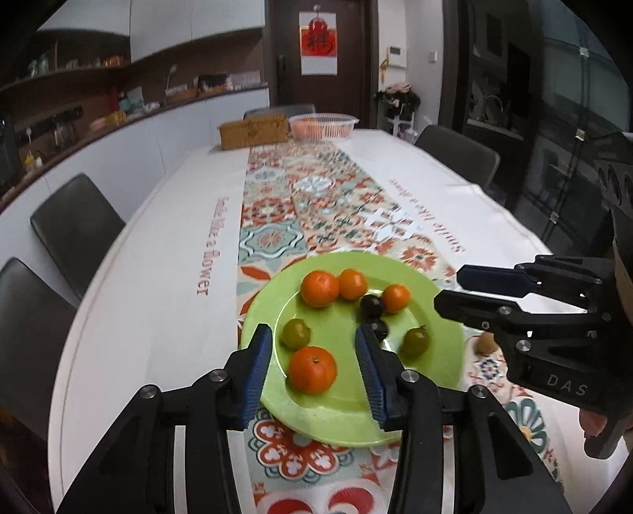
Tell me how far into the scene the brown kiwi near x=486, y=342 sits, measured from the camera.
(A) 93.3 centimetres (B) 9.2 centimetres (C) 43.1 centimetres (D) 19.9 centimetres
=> (D)
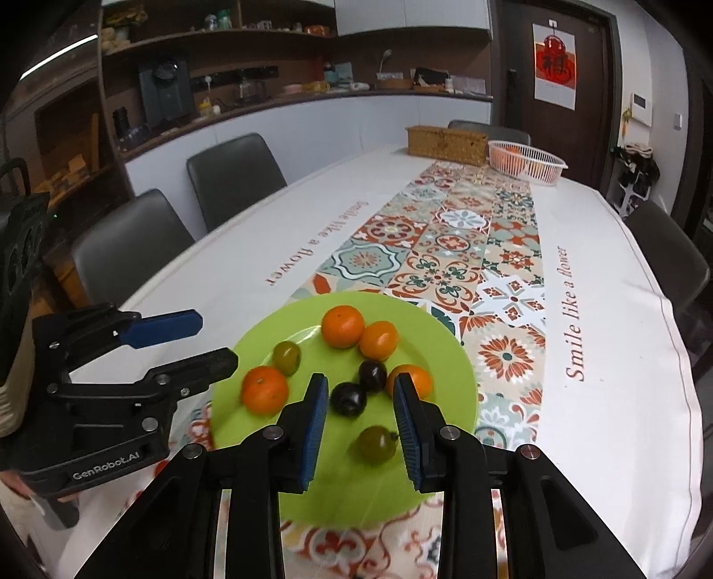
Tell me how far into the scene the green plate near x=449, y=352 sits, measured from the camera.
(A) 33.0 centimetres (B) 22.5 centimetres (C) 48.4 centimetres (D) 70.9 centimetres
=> (B)
